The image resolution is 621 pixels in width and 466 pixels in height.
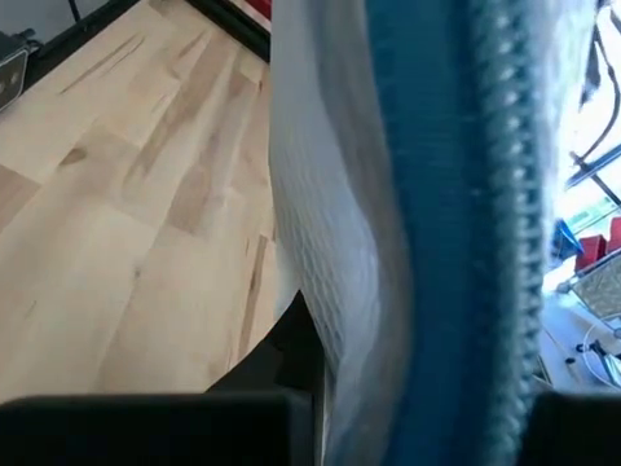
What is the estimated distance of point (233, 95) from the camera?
21.92 inches

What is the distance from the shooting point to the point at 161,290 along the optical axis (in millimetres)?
311

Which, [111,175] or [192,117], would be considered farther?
[192,117]

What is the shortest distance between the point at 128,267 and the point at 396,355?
28.1 cm

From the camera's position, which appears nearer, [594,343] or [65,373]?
[65,373]

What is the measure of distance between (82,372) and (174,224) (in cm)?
14.4

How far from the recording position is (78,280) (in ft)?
0.906

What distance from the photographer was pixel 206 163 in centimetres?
43.3

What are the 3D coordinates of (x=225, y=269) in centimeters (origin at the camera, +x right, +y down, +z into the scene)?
(-7.3, 3.2, 36.4)

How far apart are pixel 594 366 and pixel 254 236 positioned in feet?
13.103

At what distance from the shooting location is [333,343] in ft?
0.241

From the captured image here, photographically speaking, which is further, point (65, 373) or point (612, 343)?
point (612, 343)

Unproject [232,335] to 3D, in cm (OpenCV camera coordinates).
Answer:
(-6.1, 8.0, 32.8)

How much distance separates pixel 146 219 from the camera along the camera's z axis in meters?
0.341

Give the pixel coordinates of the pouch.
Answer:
(444,194)

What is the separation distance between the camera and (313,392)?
0.199 feet

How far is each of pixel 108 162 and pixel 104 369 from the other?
0.177m

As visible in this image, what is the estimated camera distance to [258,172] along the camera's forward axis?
485mm
